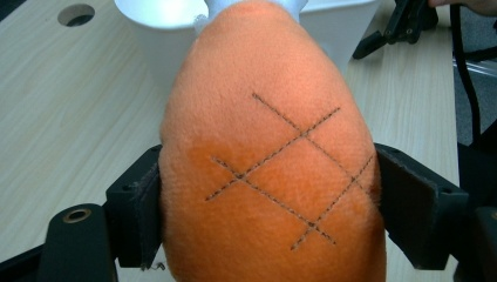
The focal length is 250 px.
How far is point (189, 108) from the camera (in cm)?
7.1
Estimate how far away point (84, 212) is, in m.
0.06
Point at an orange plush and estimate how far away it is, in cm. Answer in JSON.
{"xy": [267, 162], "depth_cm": 6.6}
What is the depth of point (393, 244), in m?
0.23
